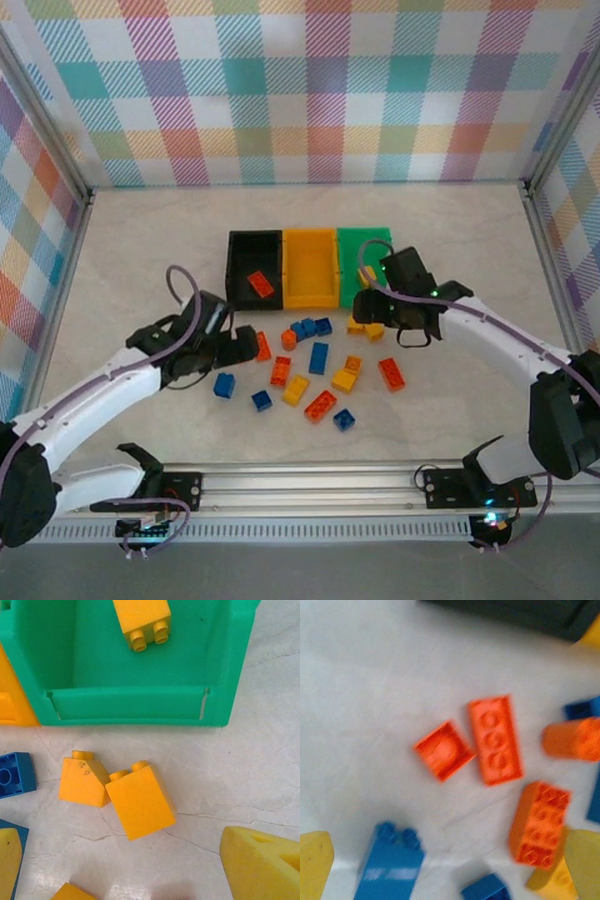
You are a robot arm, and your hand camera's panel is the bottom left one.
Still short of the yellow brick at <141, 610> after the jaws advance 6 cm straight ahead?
Yes.
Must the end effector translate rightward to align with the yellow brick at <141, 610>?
Yes.
